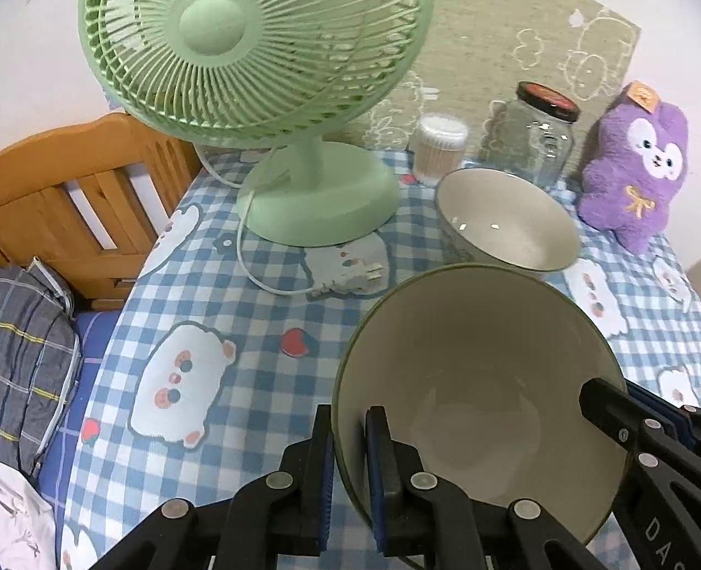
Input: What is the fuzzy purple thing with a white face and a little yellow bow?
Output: A plush toy
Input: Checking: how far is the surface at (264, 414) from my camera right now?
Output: That's 215mm.
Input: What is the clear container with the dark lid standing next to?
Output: It is standing next to a small clear tub of cotton swabs.
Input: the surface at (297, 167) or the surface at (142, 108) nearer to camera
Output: The surface at (142, 108), it seems.
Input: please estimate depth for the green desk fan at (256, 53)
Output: It's about 141mm away.
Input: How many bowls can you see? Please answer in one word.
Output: Two
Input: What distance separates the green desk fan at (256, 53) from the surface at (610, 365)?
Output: Around 225mm.
